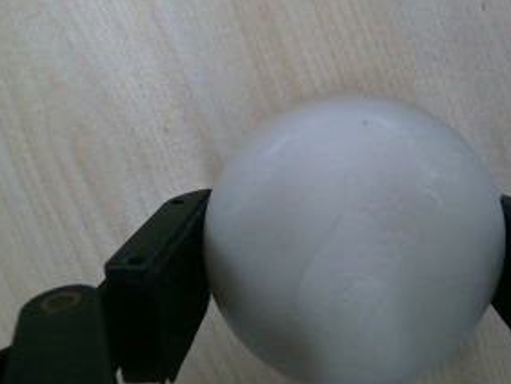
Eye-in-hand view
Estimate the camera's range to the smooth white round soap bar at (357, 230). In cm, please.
I'd estimate 7.3 cm.
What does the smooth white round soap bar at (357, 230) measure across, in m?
About 0.060 m.
